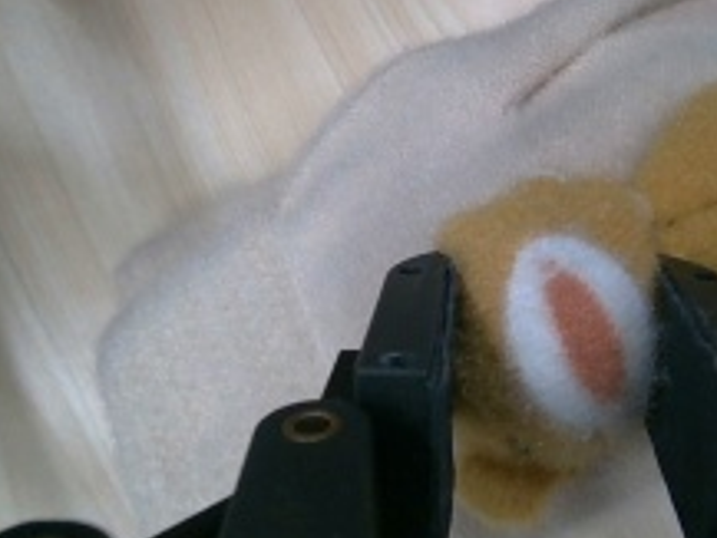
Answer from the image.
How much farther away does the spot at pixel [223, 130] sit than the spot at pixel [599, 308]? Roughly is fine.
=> 137 mm
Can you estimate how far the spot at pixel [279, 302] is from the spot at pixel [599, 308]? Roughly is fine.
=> 63 mm
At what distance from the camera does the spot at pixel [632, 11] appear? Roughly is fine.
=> 108 mm
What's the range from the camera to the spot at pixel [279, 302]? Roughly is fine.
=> 126 mm
